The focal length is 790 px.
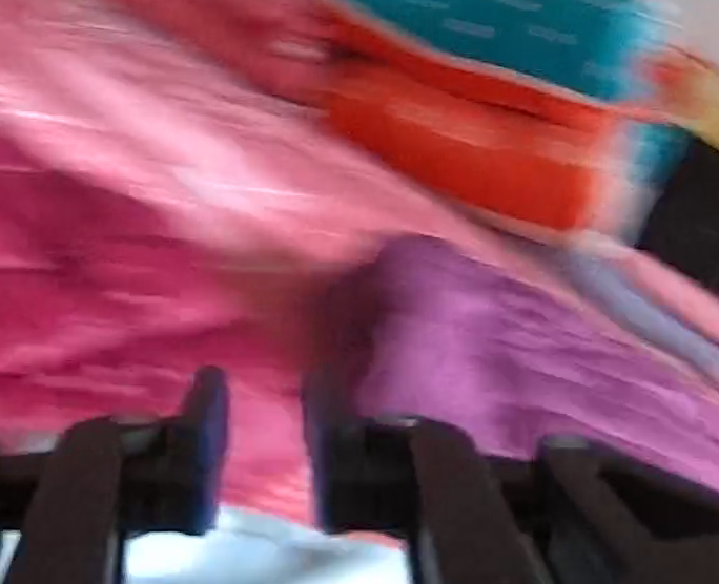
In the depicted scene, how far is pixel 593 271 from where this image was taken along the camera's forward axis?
1397mm

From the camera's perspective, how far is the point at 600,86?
3.919 ft

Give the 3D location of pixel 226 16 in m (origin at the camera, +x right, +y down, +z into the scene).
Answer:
(-0.267, -0.560, 1.524)

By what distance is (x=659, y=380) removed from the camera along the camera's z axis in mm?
669

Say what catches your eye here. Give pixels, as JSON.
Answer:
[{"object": "pale blue cloth garment", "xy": [271, 562]}]

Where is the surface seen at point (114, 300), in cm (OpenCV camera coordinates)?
(-10.1, 0.5, 31.7)

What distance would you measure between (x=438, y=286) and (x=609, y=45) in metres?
0.831

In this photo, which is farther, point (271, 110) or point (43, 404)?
point (271, 110)

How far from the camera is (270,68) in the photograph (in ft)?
4.916

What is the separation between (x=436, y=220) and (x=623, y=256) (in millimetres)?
393

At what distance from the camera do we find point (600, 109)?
1.227 metres

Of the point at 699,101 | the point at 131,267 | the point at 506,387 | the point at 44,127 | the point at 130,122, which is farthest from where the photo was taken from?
the point at 699,101

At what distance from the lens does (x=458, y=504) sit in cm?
8.4

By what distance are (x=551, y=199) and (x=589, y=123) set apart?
14.3 cm

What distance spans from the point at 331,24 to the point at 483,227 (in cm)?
48.7

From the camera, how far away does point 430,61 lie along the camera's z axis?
135.0 centimetres

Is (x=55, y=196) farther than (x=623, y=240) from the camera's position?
No

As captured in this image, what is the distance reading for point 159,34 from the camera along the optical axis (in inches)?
61.39
